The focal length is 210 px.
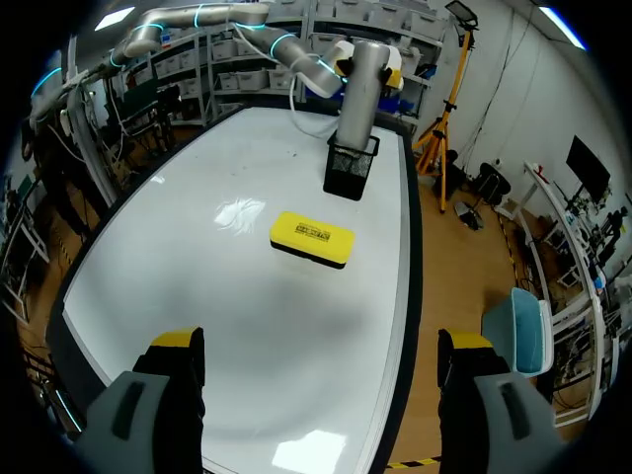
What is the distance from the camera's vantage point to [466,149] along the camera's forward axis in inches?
74.63

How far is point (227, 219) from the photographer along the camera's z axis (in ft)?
1.017

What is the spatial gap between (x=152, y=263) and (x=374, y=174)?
0.457 m

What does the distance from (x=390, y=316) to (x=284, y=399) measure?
16.1 cm

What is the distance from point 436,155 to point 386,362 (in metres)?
2.026

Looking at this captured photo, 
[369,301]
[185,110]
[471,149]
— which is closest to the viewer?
[369,301]

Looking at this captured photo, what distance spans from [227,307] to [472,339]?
244 mm

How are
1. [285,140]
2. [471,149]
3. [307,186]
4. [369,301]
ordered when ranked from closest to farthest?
[369,301] → [307,186] → [285,140] → [471,149]

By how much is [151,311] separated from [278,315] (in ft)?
0.603

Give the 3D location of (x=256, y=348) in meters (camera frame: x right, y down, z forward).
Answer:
(-0.072, 0.119, 0.203)

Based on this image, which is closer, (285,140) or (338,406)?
(338,406)

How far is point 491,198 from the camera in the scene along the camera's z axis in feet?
4.104

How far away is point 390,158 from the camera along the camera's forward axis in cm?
48.5

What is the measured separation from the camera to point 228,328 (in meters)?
0.211

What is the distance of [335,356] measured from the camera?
207mm

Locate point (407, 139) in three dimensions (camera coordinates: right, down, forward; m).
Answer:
(0.287, -0.340, 0.593)

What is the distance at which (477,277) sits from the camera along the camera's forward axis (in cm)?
122.8

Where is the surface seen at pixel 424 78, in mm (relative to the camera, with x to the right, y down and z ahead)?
(899, -1426, 1231)

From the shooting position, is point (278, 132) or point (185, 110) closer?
point (278, 132)

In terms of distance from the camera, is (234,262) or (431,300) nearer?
(234,262)

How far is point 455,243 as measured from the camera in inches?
55.77

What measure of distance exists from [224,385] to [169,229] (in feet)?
0.859

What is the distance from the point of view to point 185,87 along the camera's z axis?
5.777 ft
